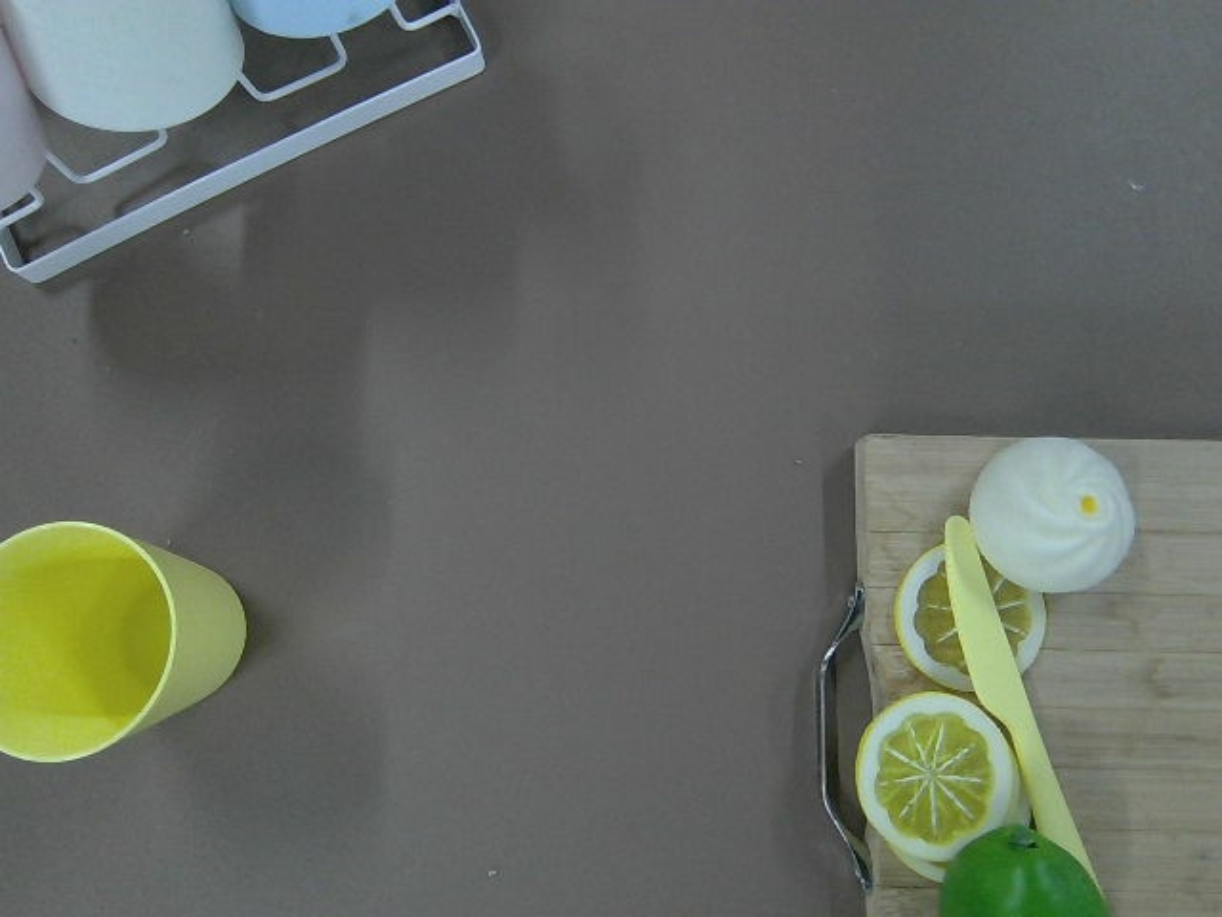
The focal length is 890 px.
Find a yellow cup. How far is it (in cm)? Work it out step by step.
Pixel: (121, 631)
Edge pixels: (123, 535), (123, 736)
Size in pixels = 736 - 535 = 201 px
Real size: about 7.3 cm
Depth = focal length * real size / size in pixels = 890 * 7.3 / 201 = 32.3 cm
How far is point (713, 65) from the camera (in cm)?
40.9
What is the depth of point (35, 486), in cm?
37.6
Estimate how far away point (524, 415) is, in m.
0.381
